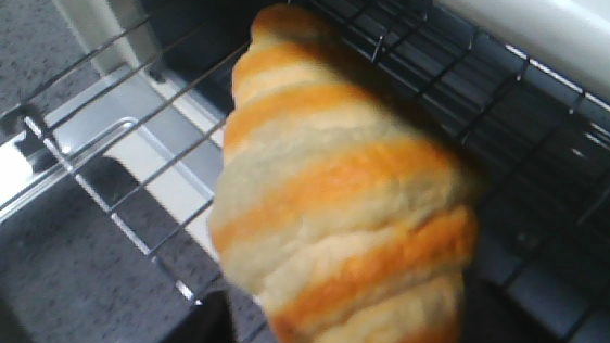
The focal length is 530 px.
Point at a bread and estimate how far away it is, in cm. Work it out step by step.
Location: (343, 224)
Endpoints: (213, 209), (472, 251)
Size in the image = sqrt((472 - 213)^2 + (251 - 209)^2) = 262 px
Physical size: about 7.8 cm
Depth = focal length * physical size / size in the image = 530 * 7.8 / 262 = 15.8 cm
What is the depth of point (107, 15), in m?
0.229
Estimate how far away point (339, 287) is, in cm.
13.8
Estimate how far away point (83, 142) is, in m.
0.247
